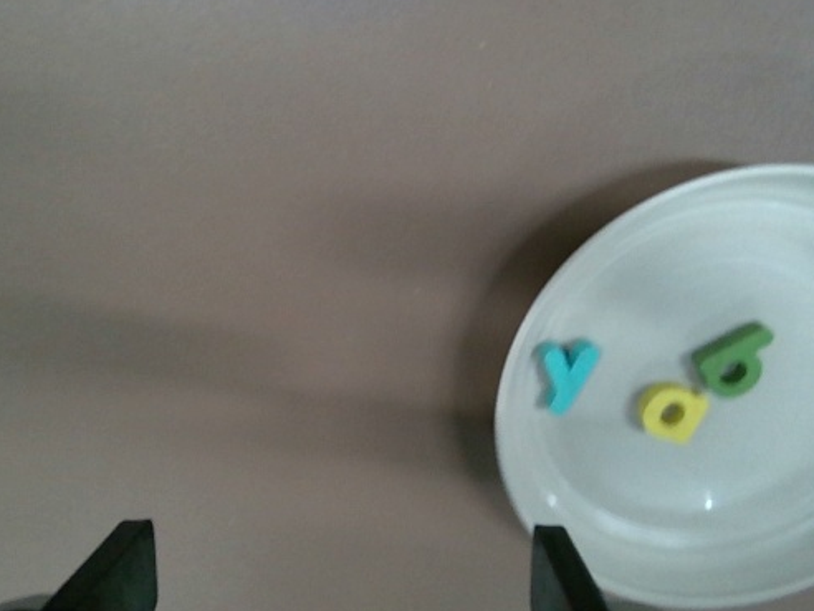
Q1. How much more forward travel do the fingers need to be level with the beige plate at pixel (783, 519), in millimetres? No need to be exact. Return JSON.
A1. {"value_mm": 124}

Q2. In order to align with the beige plate at pixel (783, 519), should the arm translate left or right? Return JSON.
A2. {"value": "right"}

